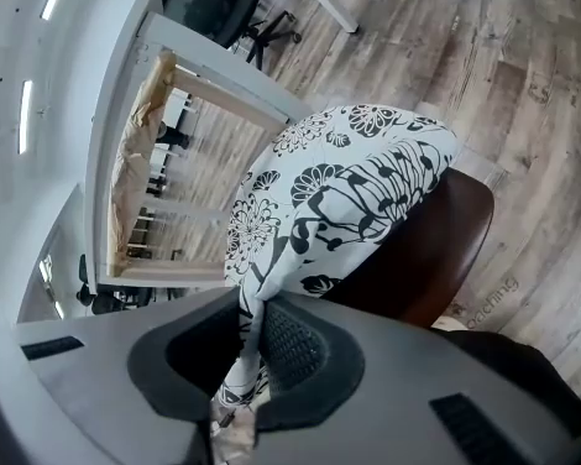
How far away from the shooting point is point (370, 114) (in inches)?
8.06

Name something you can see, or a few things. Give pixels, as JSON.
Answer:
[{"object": "brown chair seat", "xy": [436, 246]}, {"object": "cushion", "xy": [350, 196]}]

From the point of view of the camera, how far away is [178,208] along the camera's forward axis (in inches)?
38.94

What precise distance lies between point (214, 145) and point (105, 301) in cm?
216.5

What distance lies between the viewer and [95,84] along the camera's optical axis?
5.625 ft

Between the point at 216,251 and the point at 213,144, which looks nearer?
the point at 216,251

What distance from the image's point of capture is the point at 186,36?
0.187 metres

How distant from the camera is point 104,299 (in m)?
1.473

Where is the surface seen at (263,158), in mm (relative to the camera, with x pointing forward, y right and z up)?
(339, -48, 141)

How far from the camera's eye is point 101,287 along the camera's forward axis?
4.669 feet

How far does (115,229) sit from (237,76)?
0.394 meters

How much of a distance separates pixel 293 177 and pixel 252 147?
1.041 meters

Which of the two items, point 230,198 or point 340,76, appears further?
point 230,198

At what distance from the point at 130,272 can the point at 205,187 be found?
1.606 metres

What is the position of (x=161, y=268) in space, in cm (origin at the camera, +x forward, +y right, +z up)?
(32.8, -25.6, -8.4)

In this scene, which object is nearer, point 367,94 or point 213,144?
point 367,94

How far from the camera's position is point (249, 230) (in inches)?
14.28

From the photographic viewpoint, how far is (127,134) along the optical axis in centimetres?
19.8
